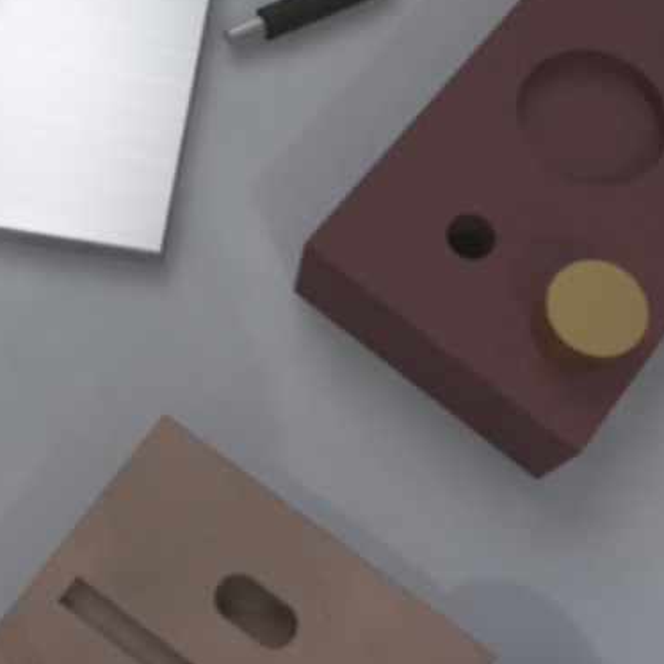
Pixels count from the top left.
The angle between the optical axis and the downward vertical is 20°.
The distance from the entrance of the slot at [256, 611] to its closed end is 11 mm.
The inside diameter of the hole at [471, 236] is 11 mm.
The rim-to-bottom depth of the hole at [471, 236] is 18 mm.
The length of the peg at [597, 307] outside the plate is 12 mm.
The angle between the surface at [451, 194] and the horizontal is 0°.
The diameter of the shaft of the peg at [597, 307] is 21 mm.
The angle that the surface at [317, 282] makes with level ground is 90°.
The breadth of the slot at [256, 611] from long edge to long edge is 10 mm.
